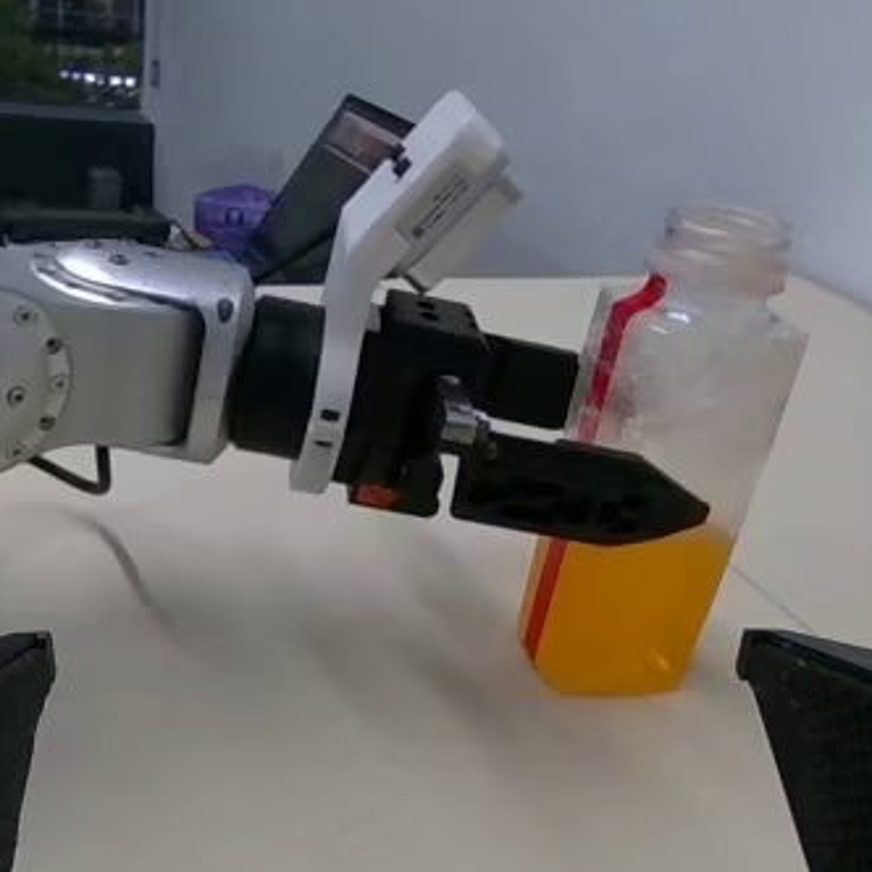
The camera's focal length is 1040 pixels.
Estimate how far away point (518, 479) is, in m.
0.293
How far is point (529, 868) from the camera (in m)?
0.284
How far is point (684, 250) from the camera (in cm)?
28.9
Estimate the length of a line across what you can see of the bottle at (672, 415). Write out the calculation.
Real size ≈ 16.0 cm
Edges: (580, 693), (740, 212)
Size in the image = √((740 − 580)² + (693 − 212)²) = 507 px
